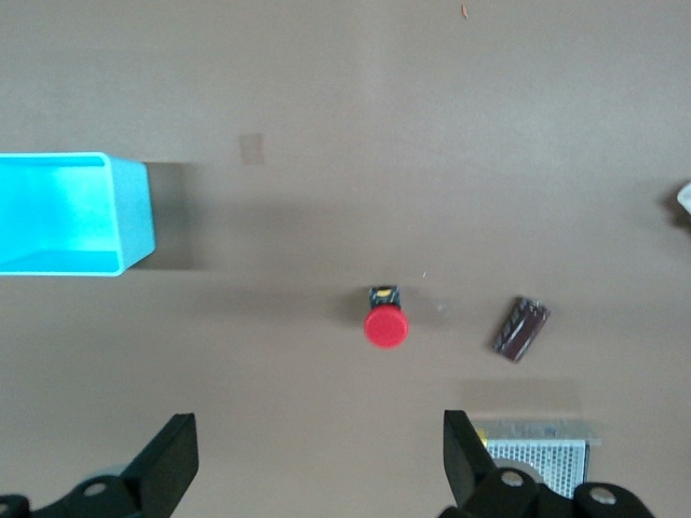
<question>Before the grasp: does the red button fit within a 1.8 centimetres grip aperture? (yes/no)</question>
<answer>No</answer>
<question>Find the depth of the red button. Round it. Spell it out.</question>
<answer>Thirty-six centimetres</answer>
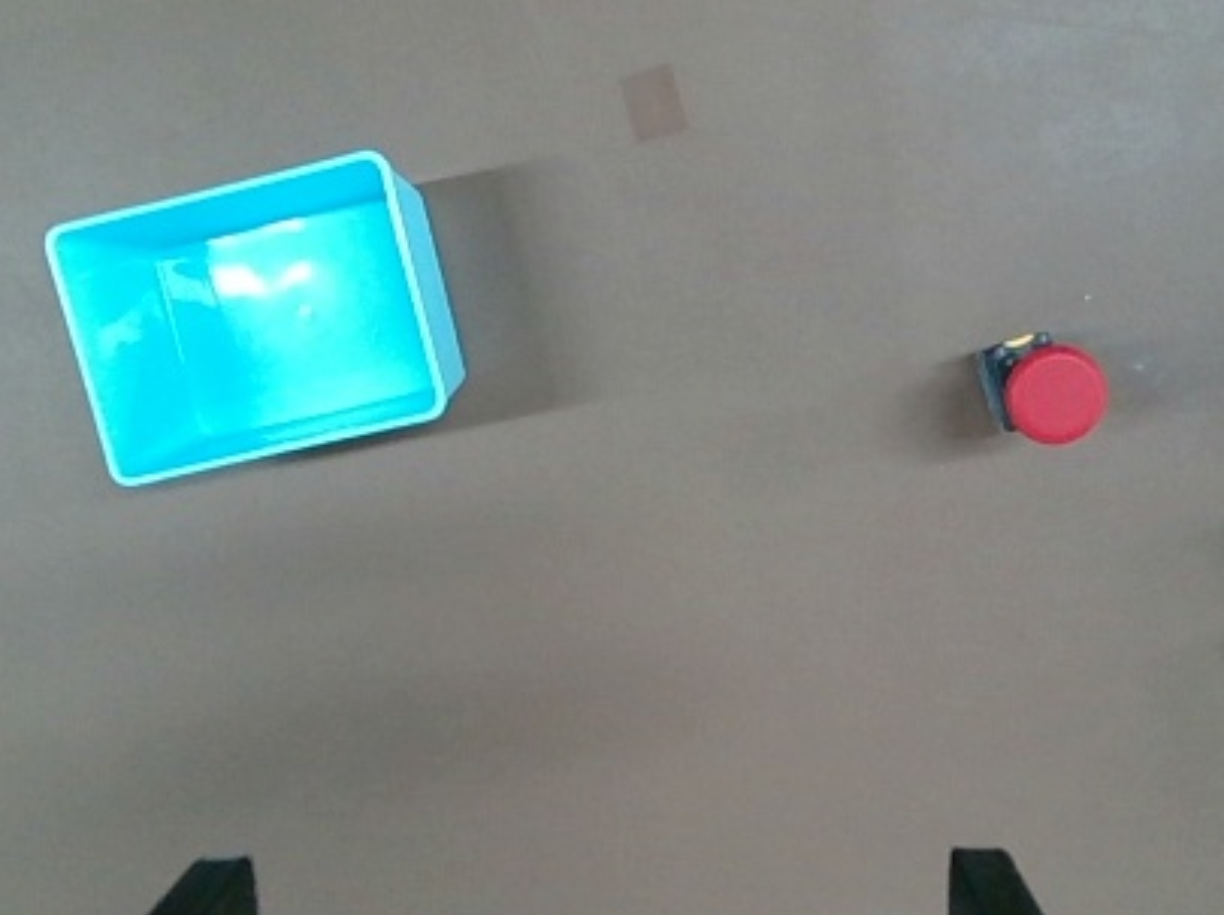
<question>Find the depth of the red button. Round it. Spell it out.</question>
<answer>Forty-five centimetres</answer>
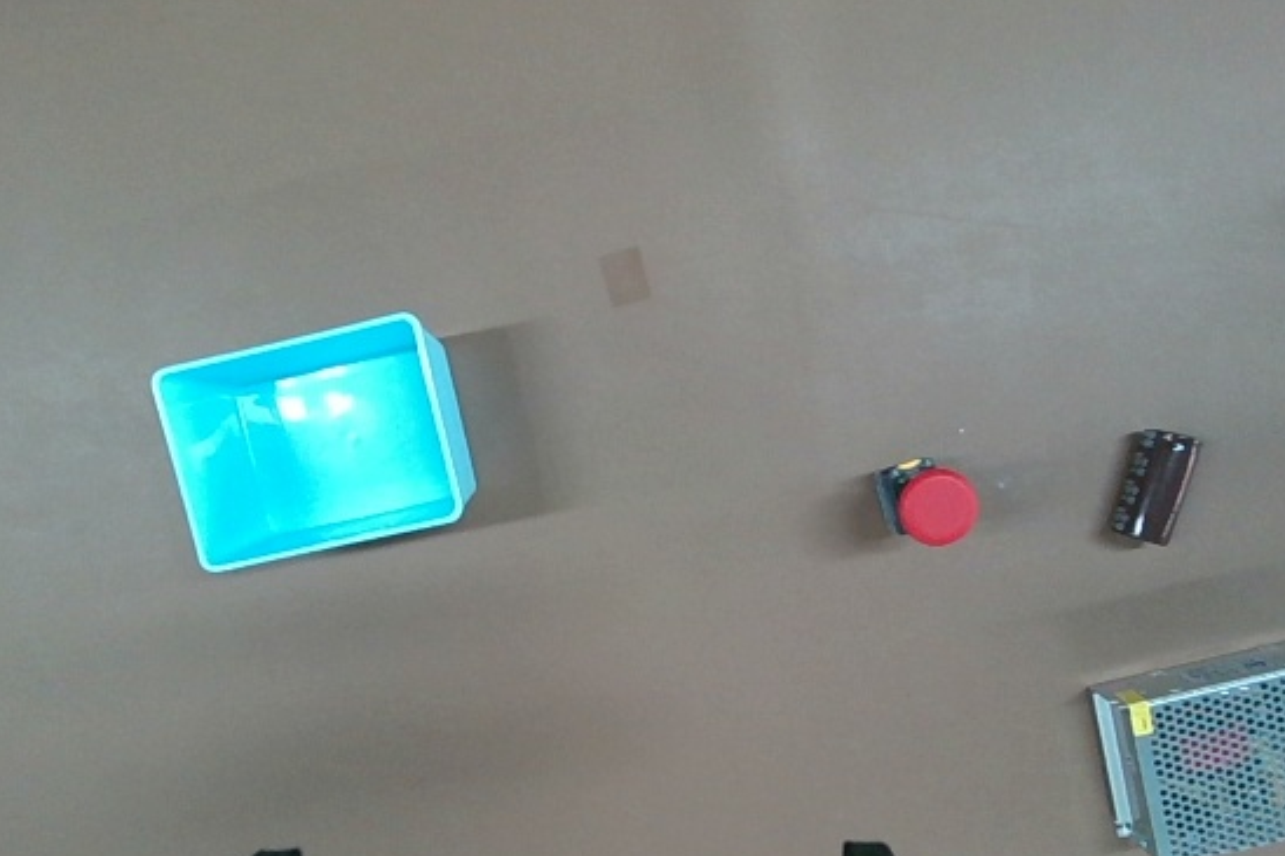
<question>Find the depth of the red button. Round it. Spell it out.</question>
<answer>Forty-five centimetres</answer>
